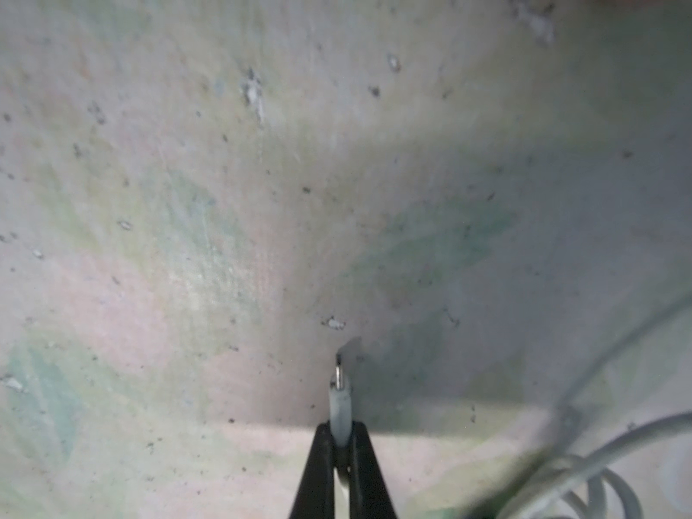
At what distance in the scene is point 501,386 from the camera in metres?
0.09

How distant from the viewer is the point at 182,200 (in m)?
0.07

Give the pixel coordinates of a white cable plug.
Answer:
(340, 405)

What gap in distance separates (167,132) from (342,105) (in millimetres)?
41

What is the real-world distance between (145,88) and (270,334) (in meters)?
0.06

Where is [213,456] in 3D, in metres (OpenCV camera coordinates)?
(-0.049, 0.067, 0.103)

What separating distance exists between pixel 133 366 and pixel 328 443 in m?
0.07

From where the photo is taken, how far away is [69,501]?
11.4 cm

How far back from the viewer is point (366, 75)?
63mm

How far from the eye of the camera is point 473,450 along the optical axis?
10.0cm

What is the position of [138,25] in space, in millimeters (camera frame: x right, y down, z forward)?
(-43, -45, 60)

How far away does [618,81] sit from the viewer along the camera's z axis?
6.3 cm

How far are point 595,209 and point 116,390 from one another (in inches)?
5.80

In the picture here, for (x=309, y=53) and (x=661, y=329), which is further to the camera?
(x=661, y=329)

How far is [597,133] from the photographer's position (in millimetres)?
67

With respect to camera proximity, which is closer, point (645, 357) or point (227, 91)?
point (227, 91)

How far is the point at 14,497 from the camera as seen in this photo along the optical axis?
114 mm
